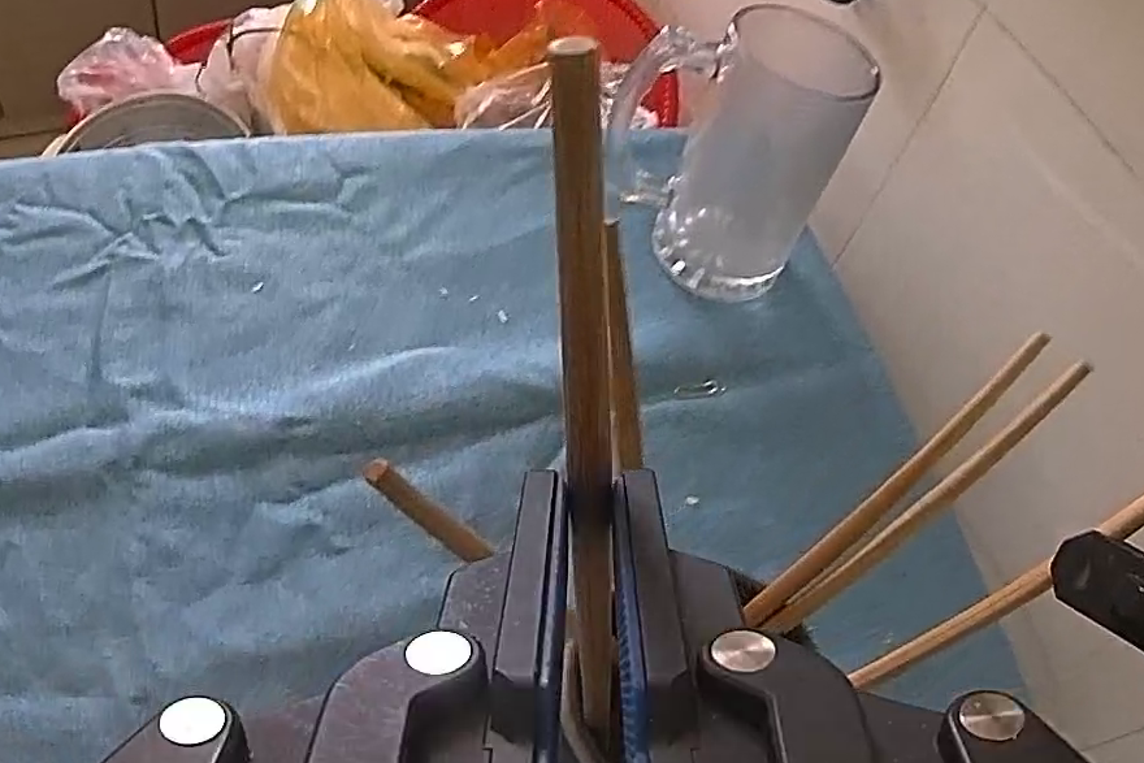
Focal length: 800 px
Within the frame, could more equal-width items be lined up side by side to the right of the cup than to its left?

no

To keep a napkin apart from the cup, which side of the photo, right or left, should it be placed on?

left

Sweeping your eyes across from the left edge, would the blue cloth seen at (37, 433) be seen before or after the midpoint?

before

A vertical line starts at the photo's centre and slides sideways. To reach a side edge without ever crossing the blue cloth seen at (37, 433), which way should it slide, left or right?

right

